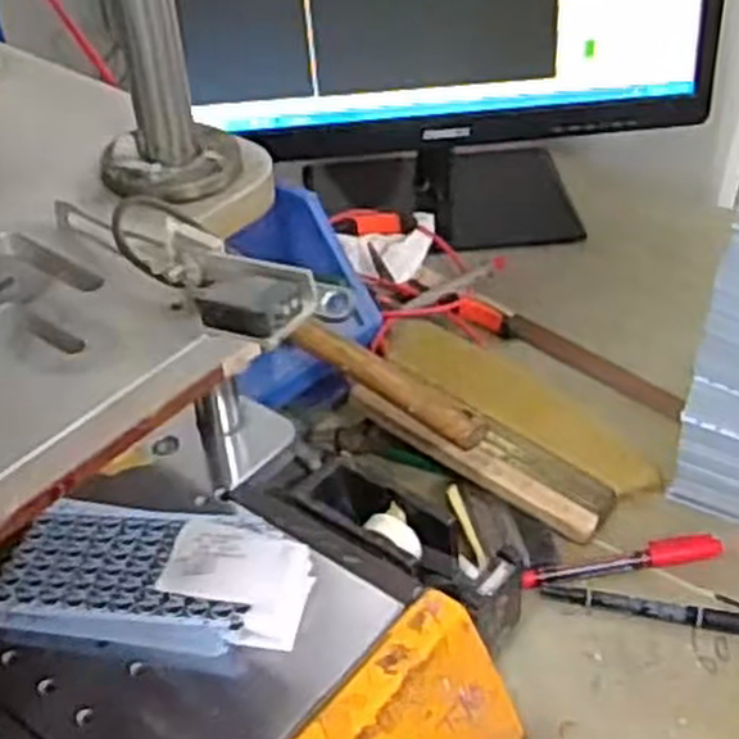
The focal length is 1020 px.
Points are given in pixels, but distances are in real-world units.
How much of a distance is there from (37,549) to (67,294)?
0.494 feet

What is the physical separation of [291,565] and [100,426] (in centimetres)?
14.5

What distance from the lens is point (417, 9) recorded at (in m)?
0.840

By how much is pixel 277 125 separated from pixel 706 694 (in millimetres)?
533

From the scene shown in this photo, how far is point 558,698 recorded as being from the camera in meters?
0.527

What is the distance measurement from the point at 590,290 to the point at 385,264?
0.933ft

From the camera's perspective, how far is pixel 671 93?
32.85 inches

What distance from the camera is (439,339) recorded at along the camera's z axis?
27.24 inches

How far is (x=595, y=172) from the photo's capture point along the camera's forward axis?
98.7 cm

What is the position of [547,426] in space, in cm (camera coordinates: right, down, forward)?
(11.7, 3.8, 65.9)

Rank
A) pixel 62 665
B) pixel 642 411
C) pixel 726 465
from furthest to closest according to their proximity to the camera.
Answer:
pixel 642 411 > pixel 726 465 > pixel 62 665

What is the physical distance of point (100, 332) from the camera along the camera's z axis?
38.8cm

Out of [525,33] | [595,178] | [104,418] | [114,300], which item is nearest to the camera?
[104,418]

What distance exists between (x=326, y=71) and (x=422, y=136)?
0.370ft

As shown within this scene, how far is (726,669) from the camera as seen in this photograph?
538 millimetres

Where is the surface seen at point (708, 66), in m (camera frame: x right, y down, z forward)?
(0.274, -0.243, 0.829)

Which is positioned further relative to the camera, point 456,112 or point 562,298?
point 562,298

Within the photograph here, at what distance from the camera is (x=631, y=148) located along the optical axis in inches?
38.15

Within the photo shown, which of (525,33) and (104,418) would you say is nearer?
(104,418)

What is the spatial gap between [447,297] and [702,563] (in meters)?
0.281

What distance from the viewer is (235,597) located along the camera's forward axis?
46.3 cm

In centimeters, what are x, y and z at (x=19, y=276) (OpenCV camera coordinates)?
(-13.8, -3.6, 42.0)

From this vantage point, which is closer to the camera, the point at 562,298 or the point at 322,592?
the point at 322,592
